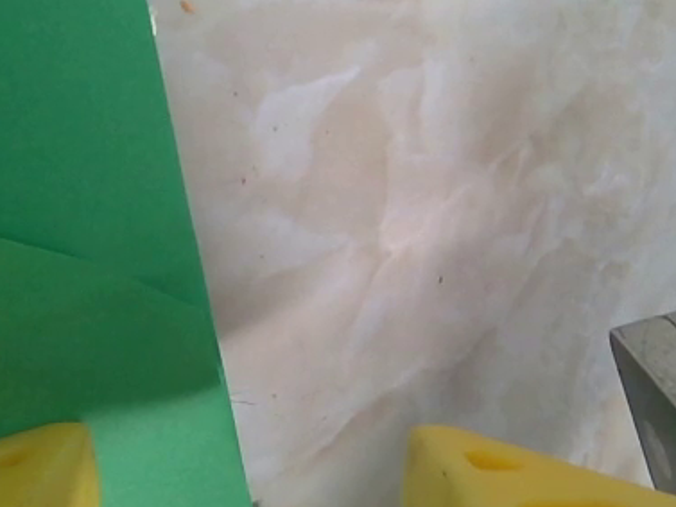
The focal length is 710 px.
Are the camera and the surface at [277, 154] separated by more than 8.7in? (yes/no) No
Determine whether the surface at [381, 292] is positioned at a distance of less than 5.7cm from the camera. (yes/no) No
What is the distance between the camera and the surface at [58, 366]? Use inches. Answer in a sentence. In camera coordinates, the surface at [58, 366] has a depth of 3in.
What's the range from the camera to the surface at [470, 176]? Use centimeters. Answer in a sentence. The surface at [470, 176] has a depth from the camera of 14cm.
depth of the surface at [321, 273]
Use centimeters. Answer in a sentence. From the viewpoint of this photo, the surface at [321, 273] is 12cm away.
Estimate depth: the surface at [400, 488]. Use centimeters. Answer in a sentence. In camera coordinates, the surface at [400, 488] has a depth of 16cm.
